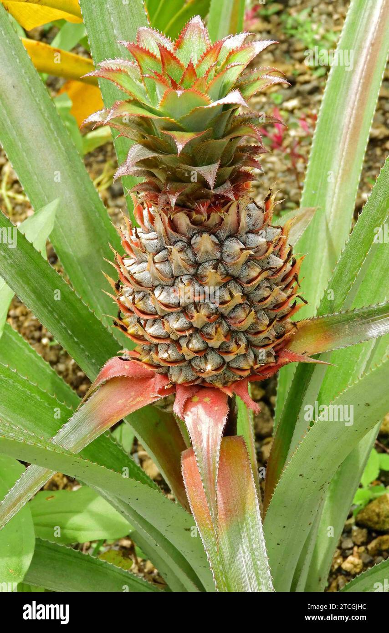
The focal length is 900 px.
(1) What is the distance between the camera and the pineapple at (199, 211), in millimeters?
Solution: 558 millimeters.
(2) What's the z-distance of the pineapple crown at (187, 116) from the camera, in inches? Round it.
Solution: The pineapple crown at (187, 116) sits about 21 inches away.
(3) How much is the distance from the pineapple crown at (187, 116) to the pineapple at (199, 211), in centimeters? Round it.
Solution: I get 6 centimeters.
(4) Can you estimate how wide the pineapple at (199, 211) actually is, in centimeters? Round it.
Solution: I'd estimate 9 centimeters.
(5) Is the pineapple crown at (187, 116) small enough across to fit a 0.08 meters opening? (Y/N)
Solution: N
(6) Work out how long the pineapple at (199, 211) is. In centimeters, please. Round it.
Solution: 23 centimeters, roughly.
